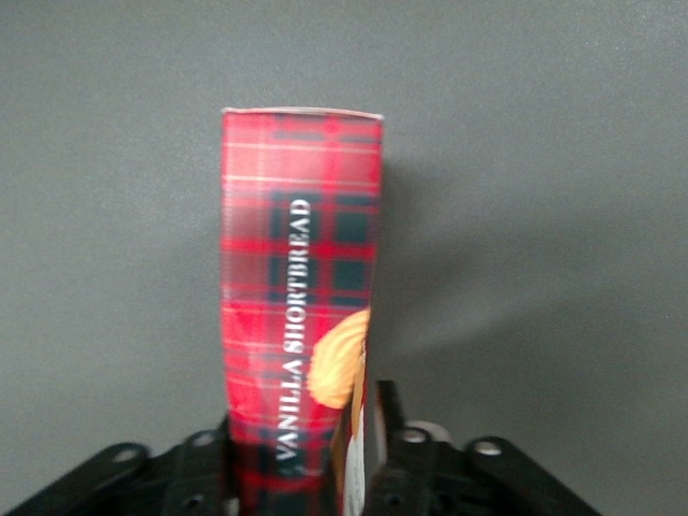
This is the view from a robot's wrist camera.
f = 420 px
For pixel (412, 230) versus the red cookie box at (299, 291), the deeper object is pixel (412, 230).
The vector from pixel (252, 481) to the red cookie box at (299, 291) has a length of 5.5 cm.
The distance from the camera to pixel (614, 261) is 19.6 cm.
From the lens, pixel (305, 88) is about 19.2 cm away.
